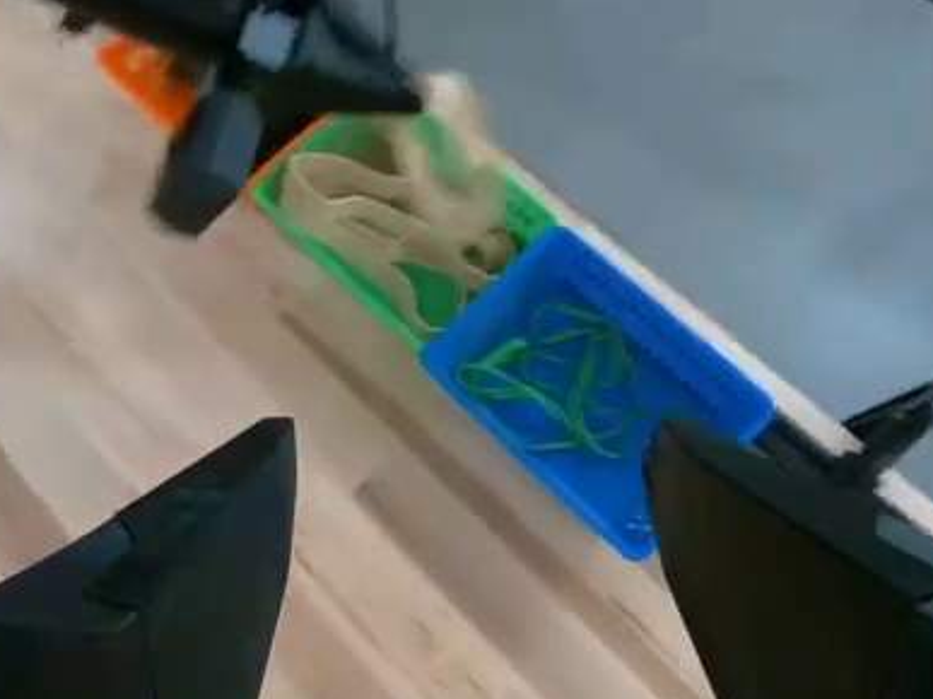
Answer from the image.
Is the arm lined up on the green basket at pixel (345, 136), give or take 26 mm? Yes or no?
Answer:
no
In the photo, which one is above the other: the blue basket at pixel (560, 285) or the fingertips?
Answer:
the blue basket at pixel (560, 285)
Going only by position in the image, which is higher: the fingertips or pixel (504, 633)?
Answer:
the fingertips
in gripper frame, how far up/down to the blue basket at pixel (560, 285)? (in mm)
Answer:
95 mm down
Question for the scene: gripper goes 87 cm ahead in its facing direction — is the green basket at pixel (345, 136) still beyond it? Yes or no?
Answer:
no
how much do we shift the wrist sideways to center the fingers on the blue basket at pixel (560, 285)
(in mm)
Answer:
83 mm to the right
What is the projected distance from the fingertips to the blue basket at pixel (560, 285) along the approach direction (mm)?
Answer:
about 361 mm
